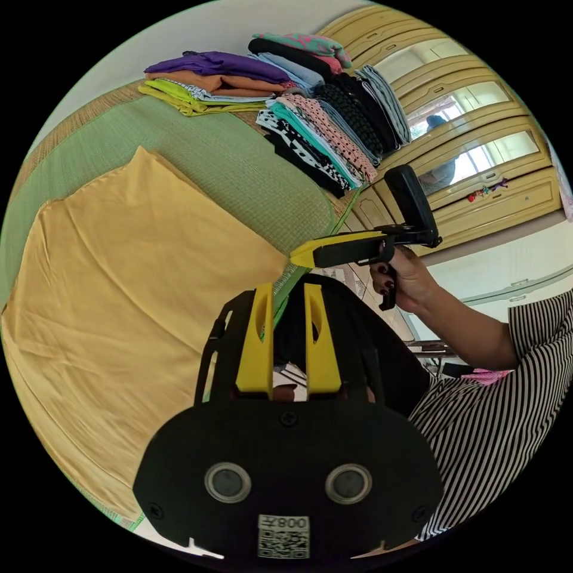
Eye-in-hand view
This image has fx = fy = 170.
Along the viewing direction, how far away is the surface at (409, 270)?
About 17 cm.

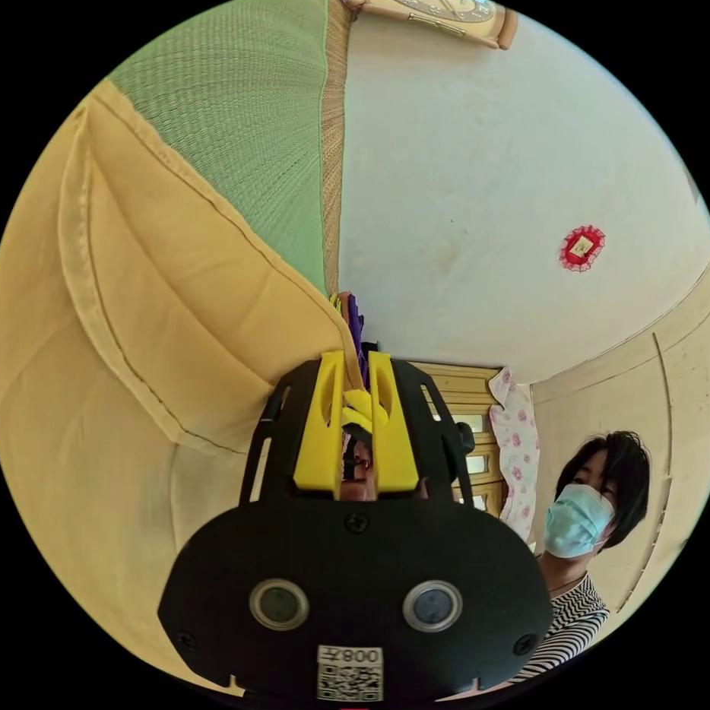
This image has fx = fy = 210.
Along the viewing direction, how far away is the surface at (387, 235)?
About 84 cm.

